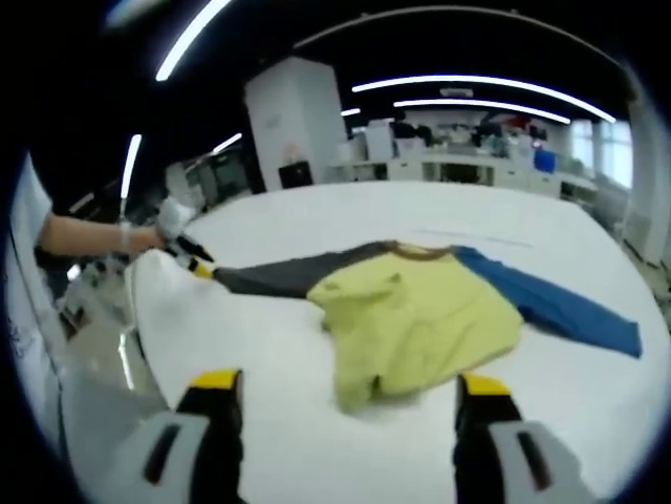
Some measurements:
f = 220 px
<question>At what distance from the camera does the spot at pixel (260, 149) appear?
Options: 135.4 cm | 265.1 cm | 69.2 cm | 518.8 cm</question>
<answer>265.1 cm</answer>
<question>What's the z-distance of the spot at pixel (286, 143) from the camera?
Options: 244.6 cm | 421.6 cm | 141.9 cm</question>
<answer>244.6 cm</answer>
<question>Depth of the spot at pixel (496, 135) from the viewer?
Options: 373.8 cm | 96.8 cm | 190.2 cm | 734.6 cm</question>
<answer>373.8 cm</answer>
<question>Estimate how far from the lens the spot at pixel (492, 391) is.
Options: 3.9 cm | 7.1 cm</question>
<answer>7.1 cm</answer>
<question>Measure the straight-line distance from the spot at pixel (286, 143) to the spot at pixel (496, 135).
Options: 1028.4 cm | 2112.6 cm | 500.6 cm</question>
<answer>500.6 cm</answer>
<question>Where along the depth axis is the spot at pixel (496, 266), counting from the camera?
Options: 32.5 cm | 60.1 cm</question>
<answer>32.5 cm</answer>
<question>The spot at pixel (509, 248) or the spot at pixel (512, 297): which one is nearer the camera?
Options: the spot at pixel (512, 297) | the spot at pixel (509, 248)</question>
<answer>the spot at pixel (512, 297)</answer>
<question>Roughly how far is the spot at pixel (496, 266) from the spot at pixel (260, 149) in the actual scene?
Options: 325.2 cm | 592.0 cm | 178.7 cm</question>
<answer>325.2 cm</answer>
